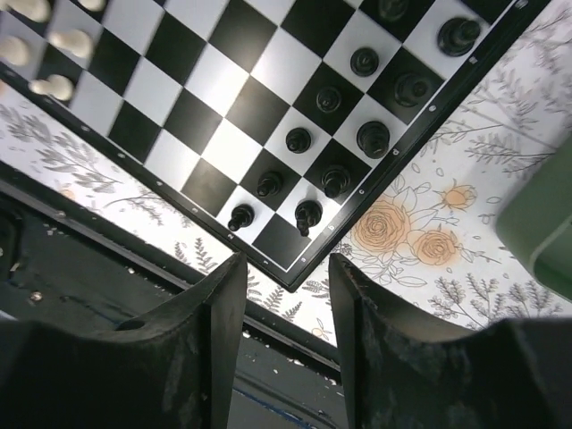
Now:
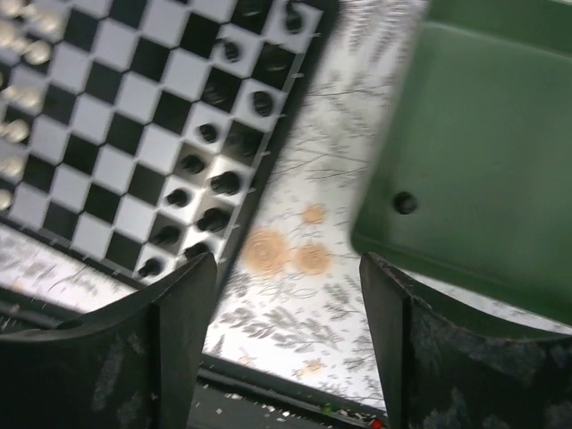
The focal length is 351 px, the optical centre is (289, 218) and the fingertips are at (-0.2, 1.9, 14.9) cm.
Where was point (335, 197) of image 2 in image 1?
[493, 182]
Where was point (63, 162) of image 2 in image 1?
[146, 58]
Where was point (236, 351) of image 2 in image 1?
[311, 321]
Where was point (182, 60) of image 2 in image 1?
out of view
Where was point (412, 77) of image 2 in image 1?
out of view
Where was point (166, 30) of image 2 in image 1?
out of view
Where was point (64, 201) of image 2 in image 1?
[140, 111]
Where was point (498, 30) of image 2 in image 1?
out of view
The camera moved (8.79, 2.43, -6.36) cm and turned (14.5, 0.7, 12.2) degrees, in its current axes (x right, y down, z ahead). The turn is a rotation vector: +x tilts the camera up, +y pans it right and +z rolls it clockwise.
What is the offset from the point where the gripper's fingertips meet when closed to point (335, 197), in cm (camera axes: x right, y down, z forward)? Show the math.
In image 1: (493, 182)
Lens distortion: small
With the camera's turn undone = (493, 182) rotated by (-14.5, -0.7, -12.2) degrees = (483, 229)
Shift in x = 483 - 335 = 148 px
Pixels from centre = 483 - 289 = 194 px
Depth = (focal length * move right - pixels from centre * move ahead) / shift = (351 * 8.79 - 194 * (-6.36)) / 148 = (3085.29 - (-1233.84)) / 148 = 4319.13 / 148 = 29.2 cm
Right of the camera = (x - centre x) * depth / focal length = (335 - 289) * 29.2 / 351 = 3.8 cm
Down from the camera = (y - centre y) * depth / focal length = (197 - 218) * 29.2 / 351 = -1.7 cm
From the fingertips = (right, down, depth) - fingertips = (3.8, -1.7, 29.2) - (-0.2, 1.9, 14.9) = (4.0, -3.6, 14.3) cm
Would closing now pinch that exact spot? no
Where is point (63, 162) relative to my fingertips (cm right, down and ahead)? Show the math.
In image 1: (146, 58)
Lens distortion: small
With the camera's turn undone = (146, 58) rotated by (-14.5, -0.7, -12.2) degrees = (131, 186)
Shift in x = 131 - 63 = 68 px
Pixels from centre = 131 - 289 = -158 px
Depth = (focal length * move right - pixels from centre * move ahead) / shift = (351 * 8.79 - (-158) * (-6.36)) / 68 = (3085.29 - 1004.88) / 68 = 2080.41 / 68 = 30.6 cm
Right of the camera ≈ -19.9 cm
Down from the camera ≈ -5.0 cm
From the fingertips = (right, down, depth) - fingertips = (-19.9, -5.0, 30.6) - (-0.2, 1.9, 14.9) = (-19.7, -6.9, 15.7) cm
Would closing now pinch that exact spot? no
